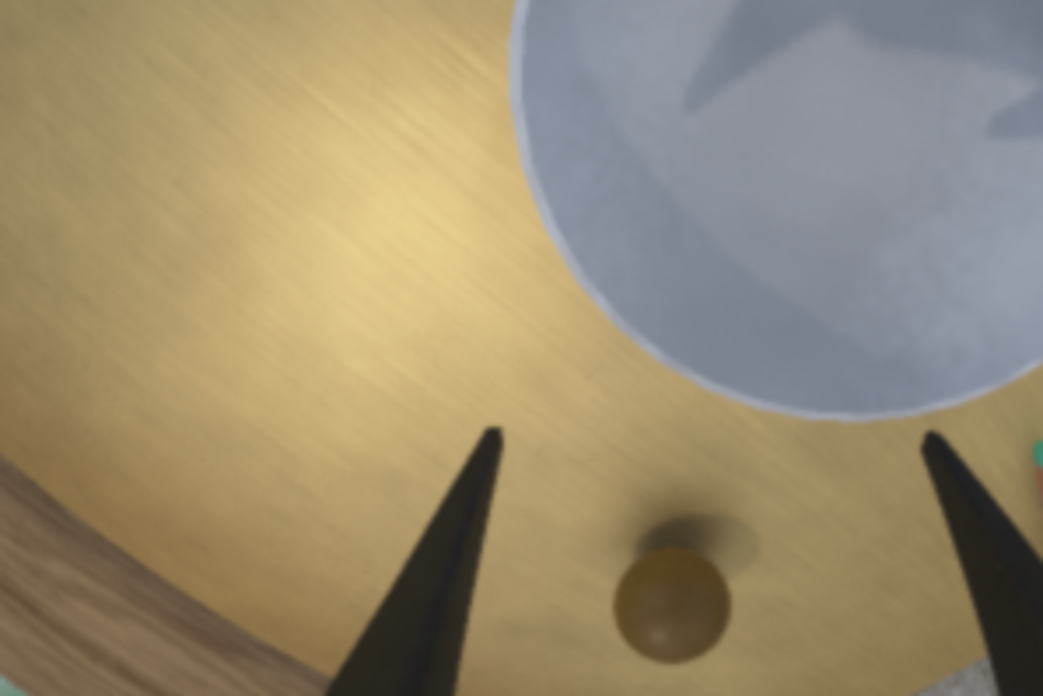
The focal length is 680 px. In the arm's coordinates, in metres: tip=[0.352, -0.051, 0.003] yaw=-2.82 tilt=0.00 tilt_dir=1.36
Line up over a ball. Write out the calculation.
Ball: pixel (673, 606)
Spot straight below the gripper: (694, 254)
Offset right in the image ~ 0.000 m
Offset up in the image ~ -0.155 m
Image right, in the arm's axes = (cos(yaw), sin(yaw)) = (cos(-2.82), sin(-2.82)) = (-0.949, -0.316)
Image up, in the arm's axes = (-sin(yaw), cos(yaw)) = (0.316, -0.949)
Move = offset right * image right + offset up * image up = 0.000 * (-0.949, -0.316) + (-0.155) * (0.316, -0.949) = (-0.049, 0.147) m
New position = tip + move = (0.352, -0.051) + (-0.049, 0.147) = (0.303, 0.096) m
Length of the move = sqrt((-0.049)**2 + 0.147**2) = 0.155 m
Lined up before the move (within 0.02 m)? 0.155 >= 0.02, so no
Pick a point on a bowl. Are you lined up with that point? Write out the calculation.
Bowl: pixel (855, 68)
Spot straight below the gripper: (694, 254)
Offset right in the image ~ 0.051 m
Offset up in the image ~ 0.060 m
Image right, in the arm's axes = (cos(yaw), sin(yaw)) = (cos(-2.82), sin(-2.82)) = (-0.949, -0.316)
Image up, in the arm's axes = (-sin(yaw), cos(yaw)) = (0.316, -0.949)
Move = offset right * image right + offset up * image up = 0.051 * (-0.949, -0.316) + 0.060 * (0.316, -0.949) = (-0.029, -0.073) m
New position = tip + move = (0.352, -0.051) + (-0.029, -0.073) = (0.323, -0.124) m
Length of the move = sqrt((-0.029)**2 + (-0.073)**2) = 0.079 m
Lined up (within 0.02 m)? 0.079 >= 0.02, so no
